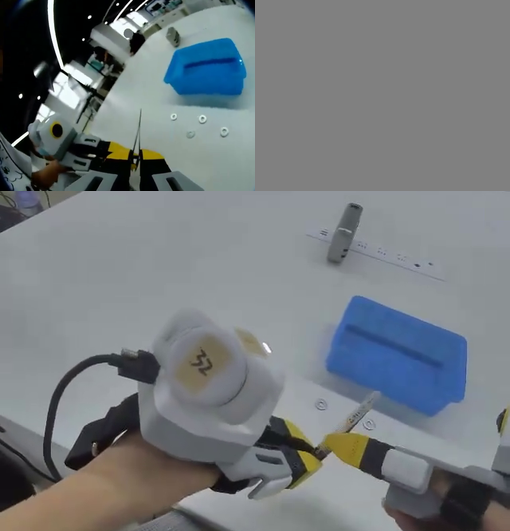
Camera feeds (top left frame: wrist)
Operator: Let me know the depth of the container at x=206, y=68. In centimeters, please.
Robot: 16.9 cm.
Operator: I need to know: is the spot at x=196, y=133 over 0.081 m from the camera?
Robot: Yes.
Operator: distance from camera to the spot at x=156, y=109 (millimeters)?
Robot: 243 mm.
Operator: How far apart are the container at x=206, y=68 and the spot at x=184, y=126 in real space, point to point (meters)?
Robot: 0.154 m.
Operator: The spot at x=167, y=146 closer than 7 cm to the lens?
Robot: No.
